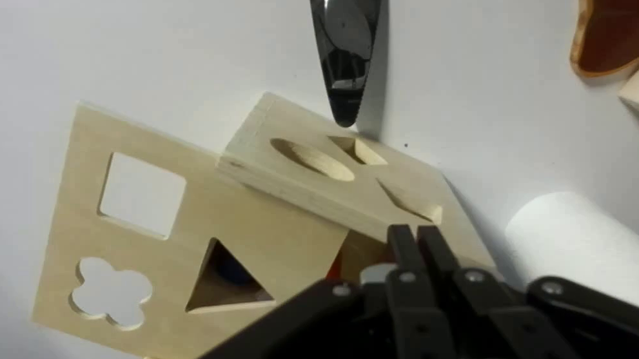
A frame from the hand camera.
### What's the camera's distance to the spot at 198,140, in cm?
Approximately 34.9 cm.

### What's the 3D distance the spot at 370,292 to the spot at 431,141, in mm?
Approximately 231 mm.

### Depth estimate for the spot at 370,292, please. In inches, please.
Approximately 5.0 in.

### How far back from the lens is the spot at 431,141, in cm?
Approximately 34.2 cm.

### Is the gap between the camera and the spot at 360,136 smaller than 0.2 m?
No.

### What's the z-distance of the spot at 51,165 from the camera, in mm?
Approximately 362 mm.

